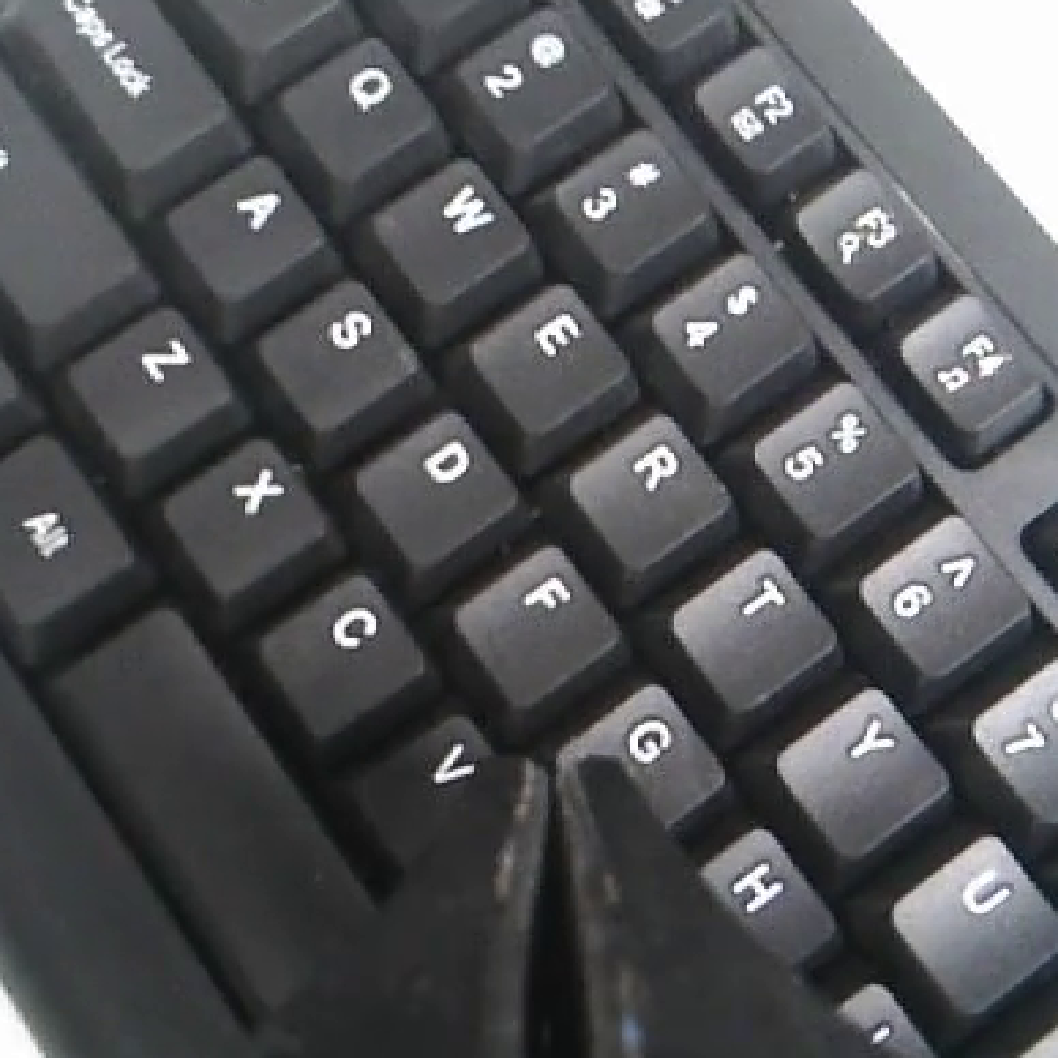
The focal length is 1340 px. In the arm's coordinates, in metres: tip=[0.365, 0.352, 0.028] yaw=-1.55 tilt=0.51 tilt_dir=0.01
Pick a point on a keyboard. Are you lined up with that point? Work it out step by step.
Keyboard: at (484, 364)
Going straight down, the gripper lands at: (541, 900)
Gap right in the image ≈ -0.007 m
Gap up in the image ≈ 0.058 m
Image right, in the arm's axes = (cos(yaw), sin(yaw)) = (cos(-1.55), sin(-1.55)) = (0.021, -1.000)
Image up, in the arm's axes = (-sin(yaw), cos(yaw)) = (1.000, 0.021)
Move = gap right × image right + gap up × image up = -0.007 × (0.021, -1.000) + 0.058 × (1.000, 0.021) = (0.058, 0.008) m
Target = tip + move = (0.365, 0.352) + (0.058, 0.008) = (0.423, 0.360) m
Length of the move = √(0.058² + 0.008²) = 0.059 m
Lined up (within 0.02 m)? 0.059 ≥ 0.02, so no
